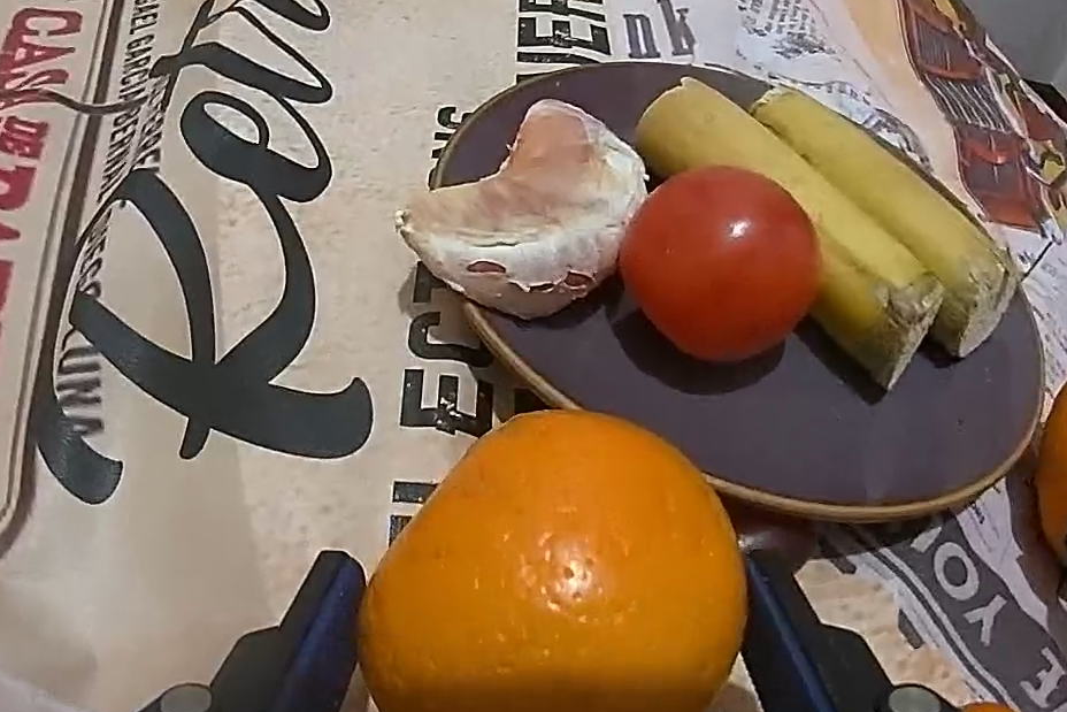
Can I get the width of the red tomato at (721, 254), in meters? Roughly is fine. 0.04 m.
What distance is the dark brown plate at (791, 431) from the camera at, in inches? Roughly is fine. 7 in.
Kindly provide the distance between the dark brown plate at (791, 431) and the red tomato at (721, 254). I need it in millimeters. 48 mm.
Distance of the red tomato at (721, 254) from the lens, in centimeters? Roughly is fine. 15 cm.
